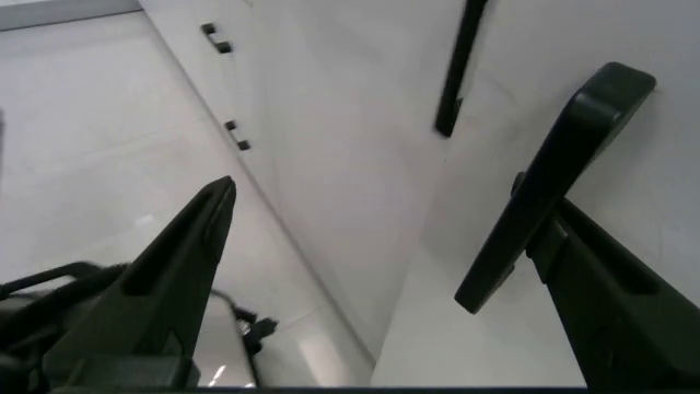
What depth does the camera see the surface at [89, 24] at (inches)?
59.2 in
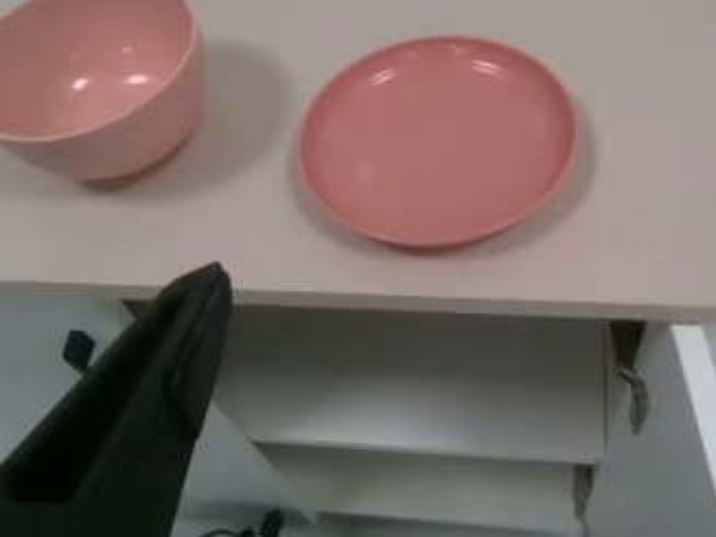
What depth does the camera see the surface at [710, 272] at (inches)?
14.3 in
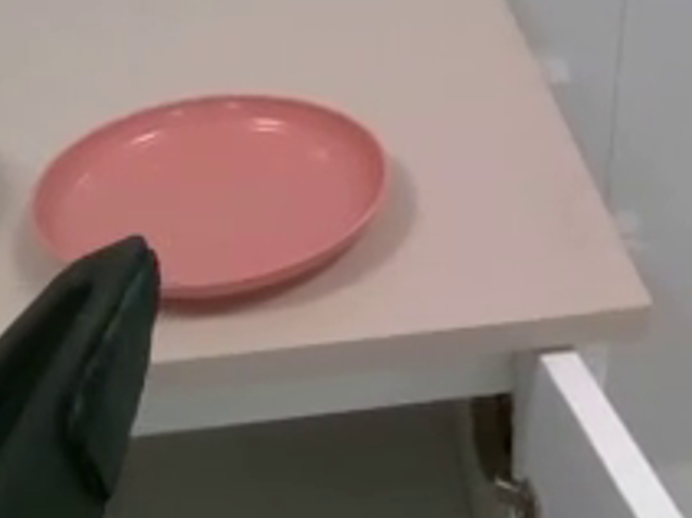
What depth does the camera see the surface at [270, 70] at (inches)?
25.9 in
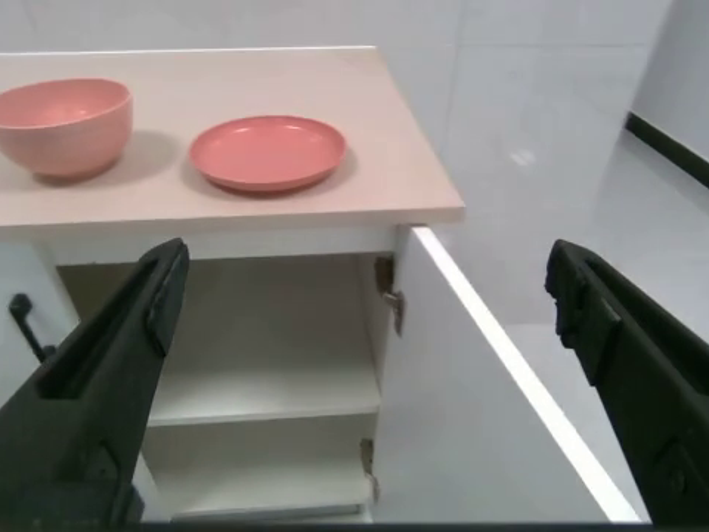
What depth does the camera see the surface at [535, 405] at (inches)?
13.0 in
